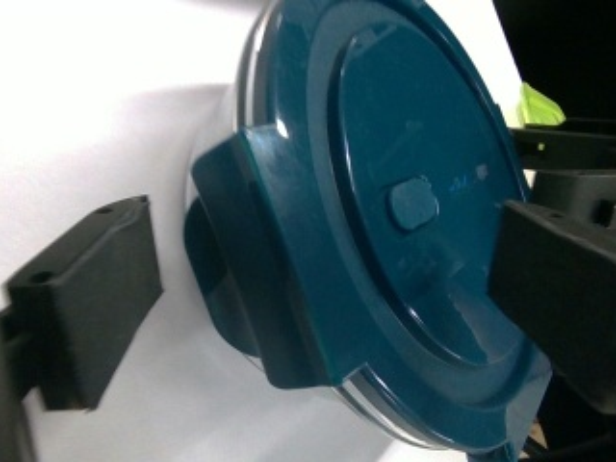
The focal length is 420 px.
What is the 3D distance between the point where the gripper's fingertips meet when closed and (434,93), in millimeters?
60

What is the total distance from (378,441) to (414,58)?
15.0 centimetres

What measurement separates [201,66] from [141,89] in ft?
0.101

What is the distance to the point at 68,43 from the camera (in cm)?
12.6

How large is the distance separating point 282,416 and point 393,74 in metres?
0.117

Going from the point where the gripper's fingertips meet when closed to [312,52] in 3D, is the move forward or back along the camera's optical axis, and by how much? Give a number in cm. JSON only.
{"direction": "back", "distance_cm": 2.2}

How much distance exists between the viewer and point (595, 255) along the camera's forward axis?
76 mm

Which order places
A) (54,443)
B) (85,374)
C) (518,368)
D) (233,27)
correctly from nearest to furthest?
1. (85,374)
2. (54,443)
3. (518,368)
4. (233,27)

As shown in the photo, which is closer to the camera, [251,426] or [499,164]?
[251,426]

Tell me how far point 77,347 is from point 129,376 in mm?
52

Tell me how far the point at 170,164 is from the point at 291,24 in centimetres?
7.4

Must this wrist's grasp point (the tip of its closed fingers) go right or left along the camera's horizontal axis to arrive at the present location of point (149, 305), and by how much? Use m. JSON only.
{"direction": "left", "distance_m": 0.039}

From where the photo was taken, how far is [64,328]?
65mm

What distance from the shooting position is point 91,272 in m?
0.073

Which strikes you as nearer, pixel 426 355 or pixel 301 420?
pixel 426 355

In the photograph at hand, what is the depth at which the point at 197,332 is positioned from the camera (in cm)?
13.2

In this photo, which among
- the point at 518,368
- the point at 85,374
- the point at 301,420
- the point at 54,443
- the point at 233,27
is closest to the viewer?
the point at 85,374

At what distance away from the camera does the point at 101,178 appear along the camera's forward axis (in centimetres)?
12.2

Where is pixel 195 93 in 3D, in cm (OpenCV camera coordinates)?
(-4.2, -5.2, 15.6)

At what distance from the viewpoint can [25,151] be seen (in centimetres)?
11.0

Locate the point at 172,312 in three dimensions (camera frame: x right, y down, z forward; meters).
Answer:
(-0.042, 0.025, 0.127)

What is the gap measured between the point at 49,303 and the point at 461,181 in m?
0.120

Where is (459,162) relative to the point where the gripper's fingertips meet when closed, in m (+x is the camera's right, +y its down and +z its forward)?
(0.049, -0.018, 0.034)

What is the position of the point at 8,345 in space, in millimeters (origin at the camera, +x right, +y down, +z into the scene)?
(-45, 17, 62)

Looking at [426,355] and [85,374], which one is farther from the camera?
[426,355]

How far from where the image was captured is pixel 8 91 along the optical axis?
0.110 meters

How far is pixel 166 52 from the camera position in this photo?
151mm
